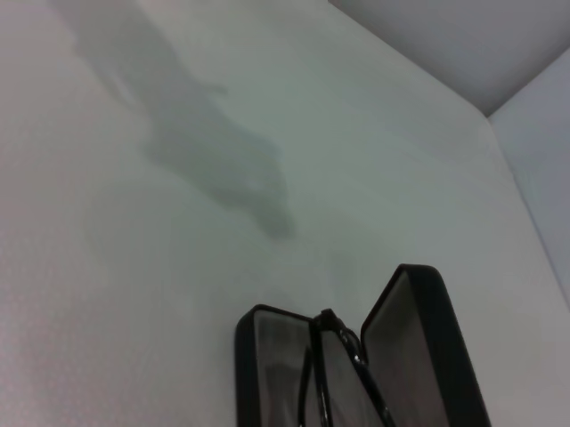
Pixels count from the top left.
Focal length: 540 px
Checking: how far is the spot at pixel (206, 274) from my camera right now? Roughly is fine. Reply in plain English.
The camera is 268 mm from the spot at pixel (206, 274).
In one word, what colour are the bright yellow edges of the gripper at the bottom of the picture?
Black
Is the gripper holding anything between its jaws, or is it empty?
The gripper looks empty, with nothing visible held between its jaws.
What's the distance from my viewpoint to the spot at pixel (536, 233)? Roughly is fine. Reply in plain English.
Estimated at 576 mm.
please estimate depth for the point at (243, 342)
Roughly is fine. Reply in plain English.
249 mm.
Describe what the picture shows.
A black-edged gripper reaches in from the bottom over a plain pale surface with a soft shadow on it, and a grey-white area fills the upper right corner.
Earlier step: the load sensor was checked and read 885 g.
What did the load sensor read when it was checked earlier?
The load sensor read 885 g.
